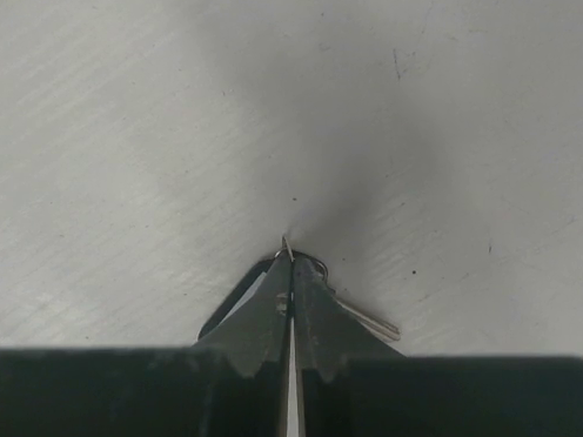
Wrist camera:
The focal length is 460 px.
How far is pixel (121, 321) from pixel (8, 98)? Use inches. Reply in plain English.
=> The vector from pixel (121, 321) to pixel (8, 98) has a length of 3.3 inches.
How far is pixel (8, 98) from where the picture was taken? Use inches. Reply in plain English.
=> From the look of it, pixel (8, 98) is 5.8 inches from the camera.
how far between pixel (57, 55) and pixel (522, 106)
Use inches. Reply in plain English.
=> Pixel (57, 55) and pixel (522, 106) sit about 5.8 inches from each other.
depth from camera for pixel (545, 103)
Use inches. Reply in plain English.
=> Pixel (545, 103) has a depth from the camera of 5.6 inches.
